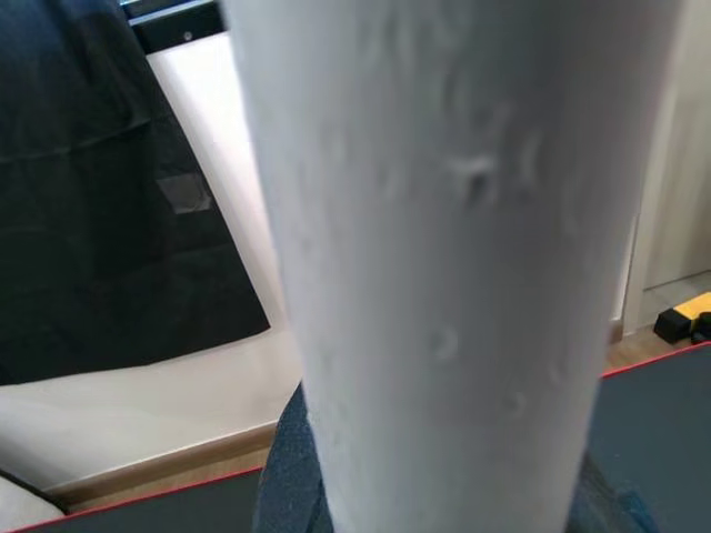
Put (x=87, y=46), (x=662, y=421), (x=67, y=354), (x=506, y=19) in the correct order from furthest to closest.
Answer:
(x=67, y=354)
(x=87, y=46)
(x=662, y=421)
(x=506, y=19)

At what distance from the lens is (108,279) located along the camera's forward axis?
710mm

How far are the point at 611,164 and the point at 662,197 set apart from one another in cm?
97.8

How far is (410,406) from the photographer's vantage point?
0.05 metres

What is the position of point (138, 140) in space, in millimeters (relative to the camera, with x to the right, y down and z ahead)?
(-293, -161, 605)

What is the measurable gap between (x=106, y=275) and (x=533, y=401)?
0.77 metres

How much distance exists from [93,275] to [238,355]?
291mm

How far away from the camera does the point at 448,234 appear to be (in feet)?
0.15

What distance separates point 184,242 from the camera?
688 millimetres

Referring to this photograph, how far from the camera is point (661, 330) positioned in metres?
0.96

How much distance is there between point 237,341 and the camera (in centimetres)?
84.4

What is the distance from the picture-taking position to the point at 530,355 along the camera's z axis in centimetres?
5.0

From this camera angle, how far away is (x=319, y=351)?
5.7 centimetres

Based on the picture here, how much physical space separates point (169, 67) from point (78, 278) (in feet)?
1.19

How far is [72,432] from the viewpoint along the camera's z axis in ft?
2.98

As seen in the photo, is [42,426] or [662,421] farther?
[42,426]

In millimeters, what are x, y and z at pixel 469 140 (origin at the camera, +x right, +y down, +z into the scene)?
(11, -11, 42)

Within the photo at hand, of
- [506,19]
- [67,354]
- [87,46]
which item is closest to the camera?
[506,19]

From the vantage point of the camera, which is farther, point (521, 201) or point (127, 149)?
point (127, 149)

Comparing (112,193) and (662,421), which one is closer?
(662,421)

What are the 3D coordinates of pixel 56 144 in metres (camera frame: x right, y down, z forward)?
(-0.396, -0.152, 0.593)

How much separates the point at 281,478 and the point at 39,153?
0.69 meters

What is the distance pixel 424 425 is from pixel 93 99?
0.66 metres
